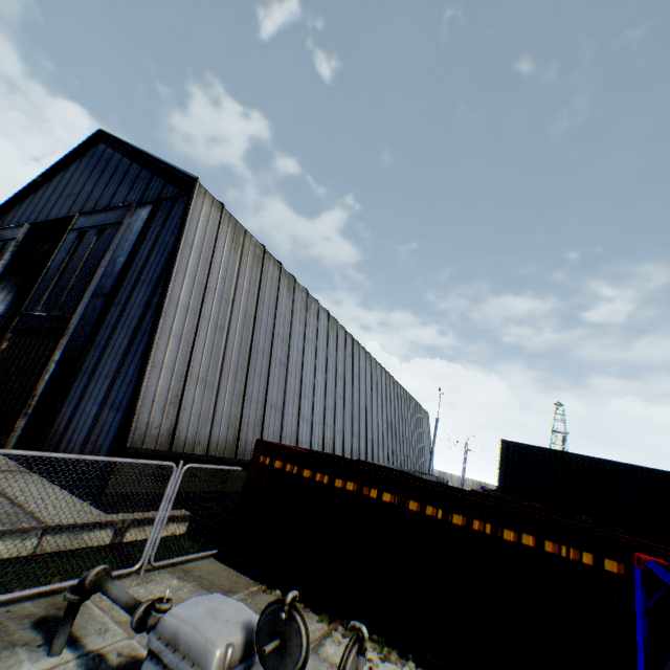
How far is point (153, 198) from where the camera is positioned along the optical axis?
47.2ft

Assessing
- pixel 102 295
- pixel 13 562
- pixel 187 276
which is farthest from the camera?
pixel 102 295

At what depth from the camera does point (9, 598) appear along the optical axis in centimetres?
493

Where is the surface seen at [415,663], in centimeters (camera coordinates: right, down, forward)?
(144, 591, 604)

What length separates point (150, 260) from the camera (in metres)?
12.5

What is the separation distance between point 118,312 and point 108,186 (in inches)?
356

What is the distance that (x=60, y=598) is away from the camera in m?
5.45

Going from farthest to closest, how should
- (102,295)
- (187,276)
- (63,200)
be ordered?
(63,200) → (102,295) → (187,276)

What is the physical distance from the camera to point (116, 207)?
15156mm

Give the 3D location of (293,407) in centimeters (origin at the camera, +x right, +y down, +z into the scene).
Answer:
(-206, 362, 1666)

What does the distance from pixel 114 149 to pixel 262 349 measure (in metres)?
14.3

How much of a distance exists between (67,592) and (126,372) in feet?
23.5

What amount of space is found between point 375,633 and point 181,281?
35.5ft

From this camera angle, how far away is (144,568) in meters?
7.05

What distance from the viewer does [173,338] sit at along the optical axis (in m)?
10.7

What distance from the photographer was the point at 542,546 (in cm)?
596

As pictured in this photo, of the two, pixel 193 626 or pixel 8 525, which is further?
pixel 8 525

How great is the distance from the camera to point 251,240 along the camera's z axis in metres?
15.4

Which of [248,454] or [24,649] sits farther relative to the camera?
[248,454]

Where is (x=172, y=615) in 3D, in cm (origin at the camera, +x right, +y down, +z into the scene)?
(-169, 290, 347)

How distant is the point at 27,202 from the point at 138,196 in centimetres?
1294

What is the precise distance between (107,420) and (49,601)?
18.2 ft

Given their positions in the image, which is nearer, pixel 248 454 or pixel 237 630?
pixel 237 630
